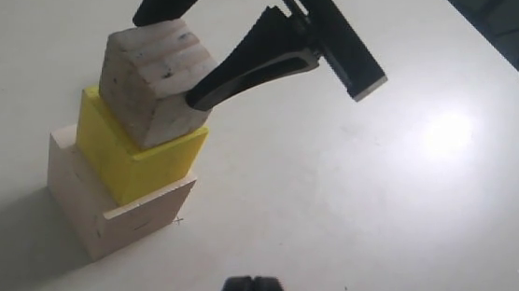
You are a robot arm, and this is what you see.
The smaller wooden cube at (155,62) needs to end up where the yellow cube at (133,173) is; how far left/right, up/down and forward/back should it go by the camera's axes? I need it in centimeters.
=> 2.1 to the left, 6.0 down, 3.1 forward
Does the smaller wooden cube at (155,62) come in narrower than 17 centimeters? Yes or no?
=> Yes
